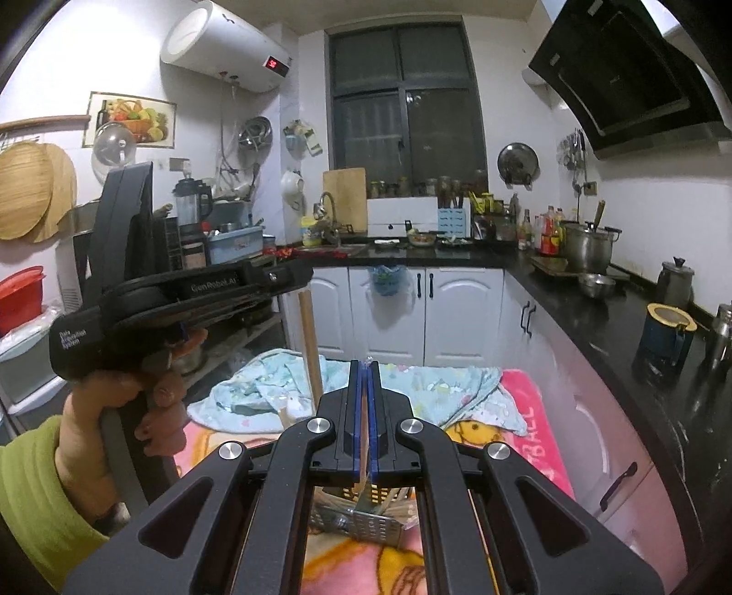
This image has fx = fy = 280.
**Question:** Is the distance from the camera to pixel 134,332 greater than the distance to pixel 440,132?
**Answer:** No.

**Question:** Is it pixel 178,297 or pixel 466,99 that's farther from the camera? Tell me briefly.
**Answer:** Of pixel 178,297 and pixel 466,99, the one with the larger depth is pixel 466,99.

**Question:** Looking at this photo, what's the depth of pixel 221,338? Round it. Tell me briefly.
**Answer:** The estimated depth of pixel 221,338 from the camera is 130 cm.

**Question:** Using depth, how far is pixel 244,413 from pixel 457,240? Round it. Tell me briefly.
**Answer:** Between pixel 244,413 and pixel 457,240, the distance is 158 cm.

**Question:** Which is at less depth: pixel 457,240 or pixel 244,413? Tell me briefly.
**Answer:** Of pixel 457,240 and pixel 244,413, the one in front from the camera's view is pixel 244,413.

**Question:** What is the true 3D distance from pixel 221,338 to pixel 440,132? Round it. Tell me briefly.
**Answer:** The direct distance between pixel 221,338 and pixel 440,132 works out to 194 cm.

